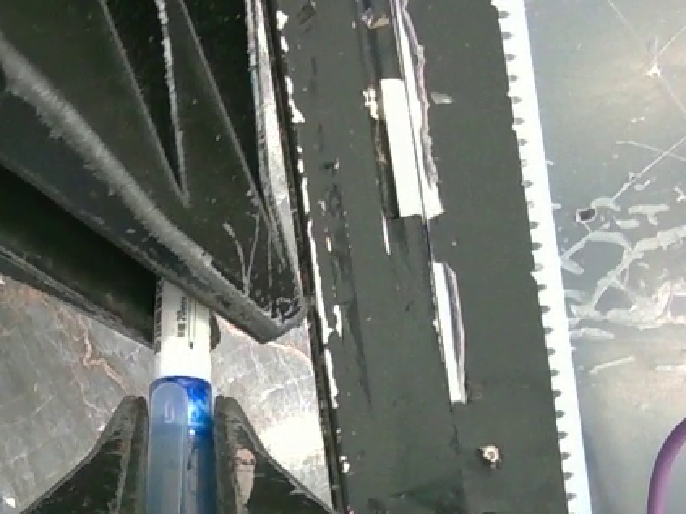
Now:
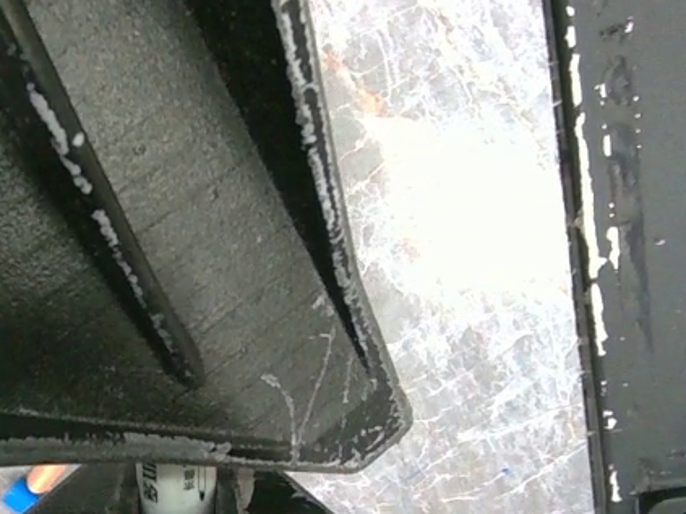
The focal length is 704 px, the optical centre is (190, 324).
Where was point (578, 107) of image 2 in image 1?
[307, 215]
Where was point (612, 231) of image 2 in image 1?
[336, 307]
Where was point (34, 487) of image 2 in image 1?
out of view
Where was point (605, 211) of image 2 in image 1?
[330, 292]
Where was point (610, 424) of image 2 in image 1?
[345, 468]
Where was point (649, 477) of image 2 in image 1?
out of view
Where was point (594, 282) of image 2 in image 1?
[326, 347]
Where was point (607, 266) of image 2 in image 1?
[334, 334]
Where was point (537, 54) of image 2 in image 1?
[279, 175]
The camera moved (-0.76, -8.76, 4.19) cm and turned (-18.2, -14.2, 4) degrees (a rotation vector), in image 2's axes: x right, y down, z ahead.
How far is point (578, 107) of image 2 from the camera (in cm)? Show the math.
Same point in image 1: (307, 215)
Lens distortion: small
Corrected for the turn = (307, 215) rotated by (18.2, 14.2, -4) degrees = (507, -73)
Parallax in y = -73 - 107 = -180 px
Pixels from centre = -73 - 324 = -397 px
Depth = (focal length · move down - pixels from centre · move ahead) / parallax = (704 · (-8.76) - (-397) · 4.19) / (-180) = (-6167.04 - (-1663.43)) / (-180) = -4503.61 / (-180) = 25.0 cm
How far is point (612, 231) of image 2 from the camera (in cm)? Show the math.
Same point in image 1: (336, 307)
Lens distortion: small
Corrected for the turn = (336, 307) rotated by (18.2, 14.2, -4) degrees = (540, 41)
Parallax in y = 41 - 231 = -190 px
Pixels from centre = 41 - 324 = -283 px
Depth = (focal length · move down - pixels from centre · move ahead) / parallax = (704 · (-8.76) - (-283) · 4.19) / (-190) = (-6167.04 - (-1185.77)) / (-190) = -4981.27 / (-190) = 26.2 cm
